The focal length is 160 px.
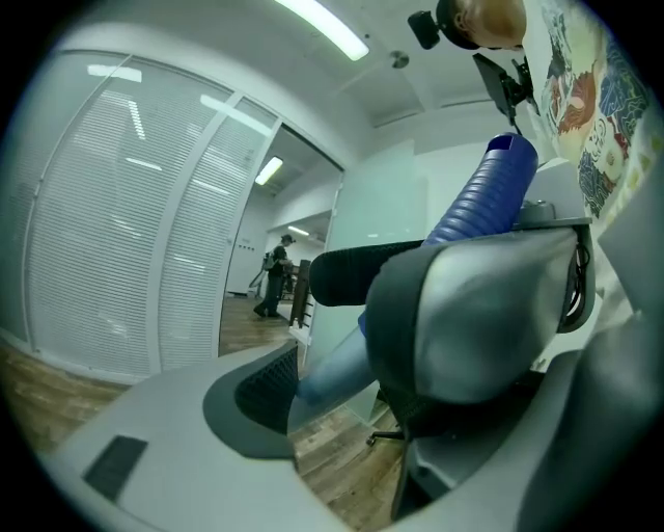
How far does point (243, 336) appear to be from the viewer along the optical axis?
217.6cm

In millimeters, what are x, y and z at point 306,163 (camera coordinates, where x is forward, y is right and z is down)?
(3565, -735, -2621)

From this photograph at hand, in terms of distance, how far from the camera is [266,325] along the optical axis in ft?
9.222

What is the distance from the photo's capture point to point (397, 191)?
4.207 feet

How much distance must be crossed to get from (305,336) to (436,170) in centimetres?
295.7

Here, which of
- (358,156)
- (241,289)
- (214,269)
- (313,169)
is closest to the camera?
(214,269)

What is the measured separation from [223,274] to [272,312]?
2882 millimetres

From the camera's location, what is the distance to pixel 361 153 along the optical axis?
2.099 m

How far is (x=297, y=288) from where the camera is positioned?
303.4 cm

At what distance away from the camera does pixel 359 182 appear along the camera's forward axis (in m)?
1.652

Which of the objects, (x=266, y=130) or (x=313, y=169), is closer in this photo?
(x=266, y=130)

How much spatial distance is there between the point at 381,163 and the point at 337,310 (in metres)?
1.614

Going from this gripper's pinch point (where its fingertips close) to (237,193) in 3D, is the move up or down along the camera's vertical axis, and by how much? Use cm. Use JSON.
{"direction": "up", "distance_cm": 63.7}

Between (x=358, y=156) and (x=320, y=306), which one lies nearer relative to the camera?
(x=320, y=306)

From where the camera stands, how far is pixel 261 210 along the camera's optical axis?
4.762 metres

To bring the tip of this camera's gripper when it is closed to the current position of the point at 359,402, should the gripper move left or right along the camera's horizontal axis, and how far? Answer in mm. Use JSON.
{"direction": "right", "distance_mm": 196}

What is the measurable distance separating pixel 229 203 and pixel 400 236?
140.8cm

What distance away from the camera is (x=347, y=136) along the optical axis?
1865mm

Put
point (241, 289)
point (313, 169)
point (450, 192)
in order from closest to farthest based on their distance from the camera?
point (450, 192) < point (313, 169) < point (241, 289)

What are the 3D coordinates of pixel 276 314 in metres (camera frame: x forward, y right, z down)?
(3.679, -1.468, 1.214)

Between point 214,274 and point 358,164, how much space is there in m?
1.926

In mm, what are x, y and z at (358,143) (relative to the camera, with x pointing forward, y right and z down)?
(2044, 357, -1881)

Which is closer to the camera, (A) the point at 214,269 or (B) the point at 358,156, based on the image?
(A) the point at 214,269

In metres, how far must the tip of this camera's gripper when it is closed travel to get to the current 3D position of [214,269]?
1.292

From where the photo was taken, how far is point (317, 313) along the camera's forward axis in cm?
173.0

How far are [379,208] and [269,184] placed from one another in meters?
4.536

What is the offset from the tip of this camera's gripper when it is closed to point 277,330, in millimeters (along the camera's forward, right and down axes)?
(2592, -1086, 1165)
